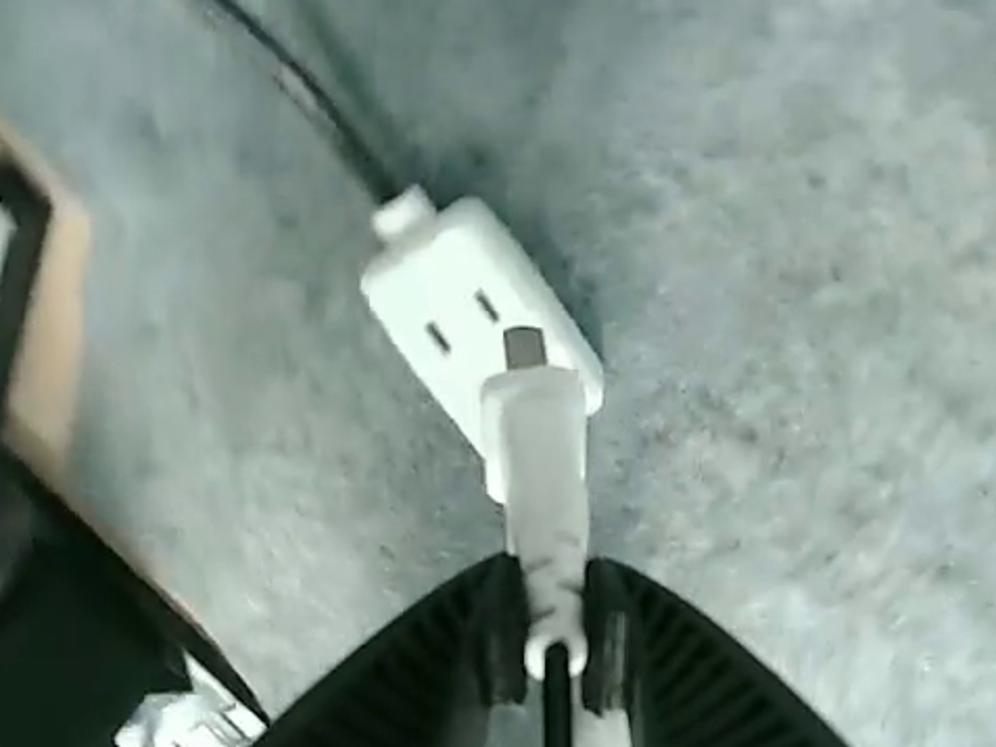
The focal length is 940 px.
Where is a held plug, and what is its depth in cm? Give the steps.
Pixel: (537, 445)
Edge pixels: (533, 328), (540, 678)
Size in the image = sqrt((540 - 533)^2 + (678 - 328)^2) = 350 px
Actual size: about 5.2 cm
Depth = focal length * actual size / size in the image = 940 * 5.2 / 350 = 14.0 cm
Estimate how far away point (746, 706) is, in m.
0.098
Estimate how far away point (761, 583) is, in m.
0.227
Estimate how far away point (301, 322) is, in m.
0.202
